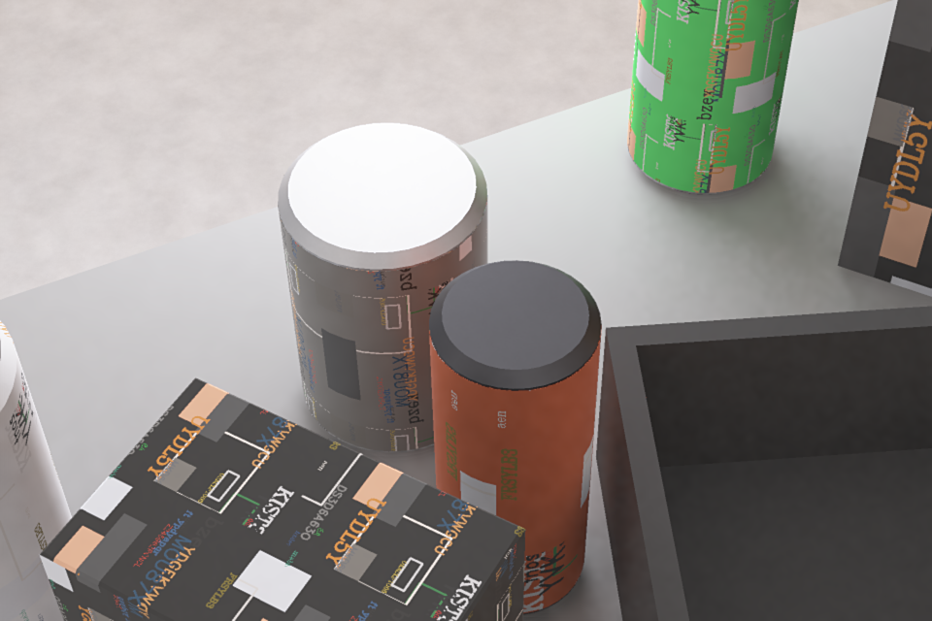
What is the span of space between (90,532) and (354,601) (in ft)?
0.22

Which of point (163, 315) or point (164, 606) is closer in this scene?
point (164, 606)

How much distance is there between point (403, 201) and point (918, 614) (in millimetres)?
233

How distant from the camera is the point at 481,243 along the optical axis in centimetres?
57.1

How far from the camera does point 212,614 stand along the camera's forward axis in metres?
0.38

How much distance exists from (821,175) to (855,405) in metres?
0.16

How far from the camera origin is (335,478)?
40.2 centimetres

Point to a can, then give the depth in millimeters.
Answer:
[377,273], 548 millimeters

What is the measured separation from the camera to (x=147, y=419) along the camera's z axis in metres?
0.64

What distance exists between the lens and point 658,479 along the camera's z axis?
1.721 ft

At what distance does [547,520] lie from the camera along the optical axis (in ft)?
1.75

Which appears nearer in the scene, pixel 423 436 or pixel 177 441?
pixel 177 441

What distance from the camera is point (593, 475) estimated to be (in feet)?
2.03

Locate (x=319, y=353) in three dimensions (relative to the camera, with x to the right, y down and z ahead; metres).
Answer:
(-0.054, 0.016, 0.593)

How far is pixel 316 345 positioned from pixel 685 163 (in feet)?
0.67

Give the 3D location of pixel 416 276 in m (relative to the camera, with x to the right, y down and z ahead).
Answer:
(-0.017, -0.012, 0.552)

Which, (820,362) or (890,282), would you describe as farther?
(890,282)

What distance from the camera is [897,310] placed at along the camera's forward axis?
22.54 inches
